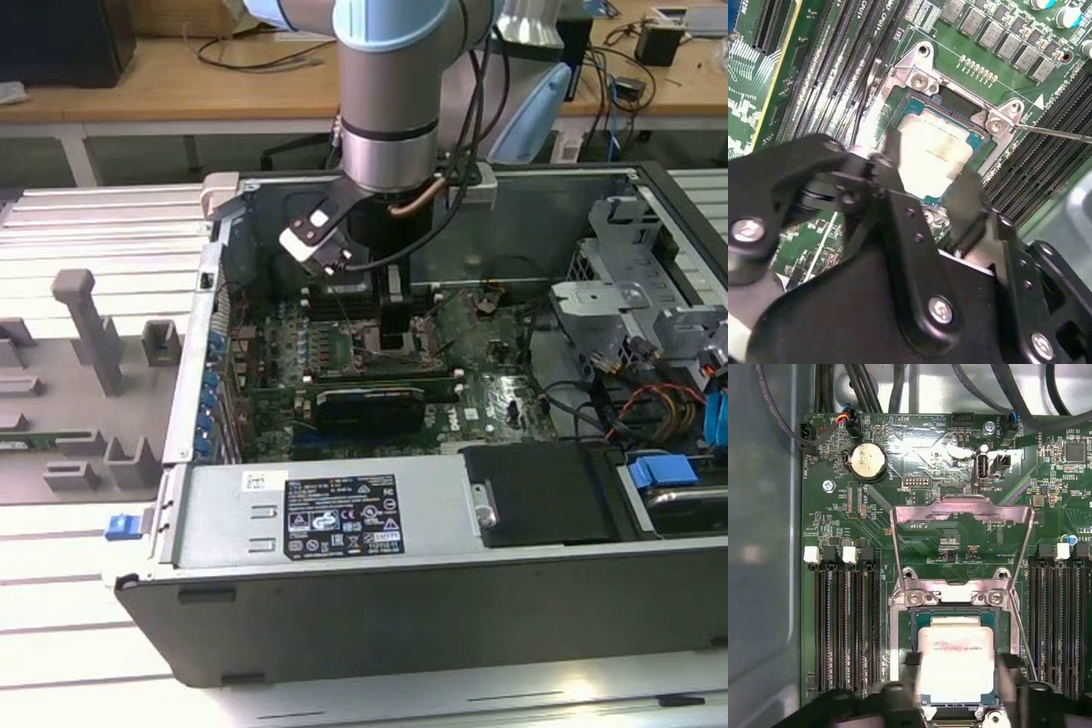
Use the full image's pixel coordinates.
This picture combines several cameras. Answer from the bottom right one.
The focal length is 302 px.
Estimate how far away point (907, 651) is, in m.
0.174
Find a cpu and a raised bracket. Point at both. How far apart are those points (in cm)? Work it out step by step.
Cpu: at (956, 655), depth ≈ 16.8 cm
Raised bracket: at (964, 509), depth ≈ 17.8 cm
Offset in the image plane ≈ 8.3 cm
Depth offset = 17.8 - 16.8 = 1.0 cm
Straight-line distance = √(offset in the image plane² + depth offset²) = √(8.3² + 1.0²) = 8.4 cm
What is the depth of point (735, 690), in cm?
12.3
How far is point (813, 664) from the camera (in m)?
0.175
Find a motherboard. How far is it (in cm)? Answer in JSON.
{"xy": [1066, 486], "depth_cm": 18.0}
